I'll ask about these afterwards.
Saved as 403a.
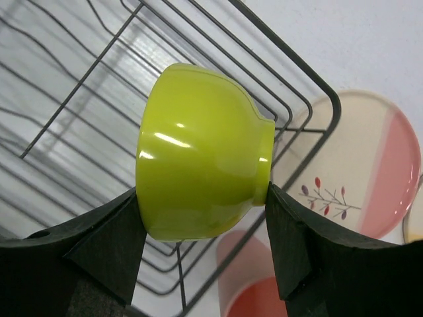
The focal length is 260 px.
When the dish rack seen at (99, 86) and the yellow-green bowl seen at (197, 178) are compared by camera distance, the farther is the dish rack.
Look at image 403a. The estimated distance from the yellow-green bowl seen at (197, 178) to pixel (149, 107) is 3.8 cm.
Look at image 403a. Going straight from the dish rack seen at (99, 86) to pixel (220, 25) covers 15.7 cm.
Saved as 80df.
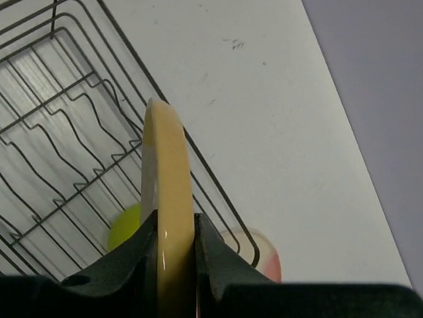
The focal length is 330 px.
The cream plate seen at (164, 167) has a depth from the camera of 12.2 cm.
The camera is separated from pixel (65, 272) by 42.6 cm.
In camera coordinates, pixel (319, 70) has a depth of 66.2 cm.
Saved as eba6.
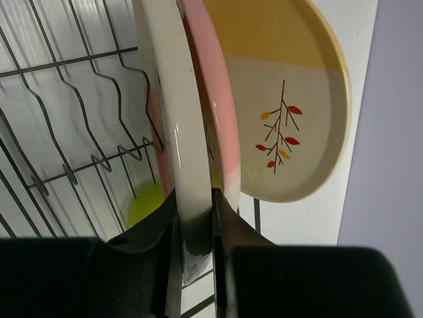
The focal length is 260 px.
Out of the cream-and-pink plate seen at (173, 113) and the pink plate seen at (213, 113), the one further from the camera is the pink plate.
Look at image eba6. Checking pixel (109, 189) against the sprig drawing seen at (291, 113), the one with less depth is the sprig drawing seen at (291, 113).
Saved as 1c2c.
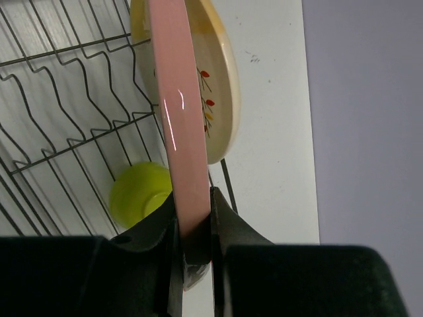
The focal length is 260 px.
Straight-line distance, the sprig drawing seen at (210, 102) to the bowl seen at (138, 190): 16.3 cm.
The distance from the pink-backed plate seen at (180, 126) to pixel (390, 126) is 58.4 cm.
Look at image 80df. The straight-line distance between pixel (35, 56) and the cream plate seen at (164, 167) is 36.5 cm.
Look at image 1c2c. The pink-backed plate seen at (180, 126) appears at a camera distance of 9.3 cm.
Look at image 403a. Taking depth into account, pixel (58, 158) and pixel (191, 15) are 22.5 cm apart.
